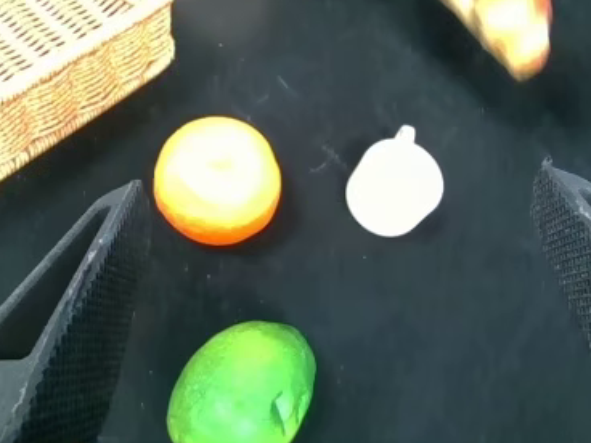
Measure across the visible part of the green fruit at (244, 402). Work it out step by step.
Real size: about 6.4 cm
Edges: (172, 392), (305, 411)
Size in the image = sqrt((305 - 172)^2 + (411 - 392)^2) = 134 px
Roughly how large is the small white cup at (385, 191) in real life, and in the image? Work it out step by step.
Real size: about 6.2 cm
Edges: (352, 215), (433, 159)
Size in the image = sqrt((433 - 352)^2 + (215 - 159)^2) = 98 px
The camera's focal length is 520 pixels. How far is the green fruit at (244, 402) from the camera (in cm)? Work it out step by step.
Distance from the camera = focal length * real size / size in the image = 520 * 6.4 / 134 = 24.8 cm
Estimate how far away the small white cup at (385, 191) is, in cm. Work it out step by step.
Distance from the camera = focal length * real size / size in the image = 520 * 6.2 / 98 = 32.9 cm
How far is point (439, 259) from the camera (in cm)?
34.8
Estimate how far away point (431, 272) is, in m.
0.342
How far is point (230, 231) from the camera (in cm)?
29.2
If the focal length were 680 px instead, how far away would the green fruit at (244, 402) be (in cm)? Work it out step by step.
Distance from the camera = focal length * real size / size in the image = 680 * 6.4 / 134 = 32.5 cm
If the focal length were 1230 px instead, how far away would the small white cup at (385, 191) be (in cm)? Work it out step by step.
Distance from the camera = focal length * real size / size in the image = 1230 * 6.2 / 98 = 77.8 cm
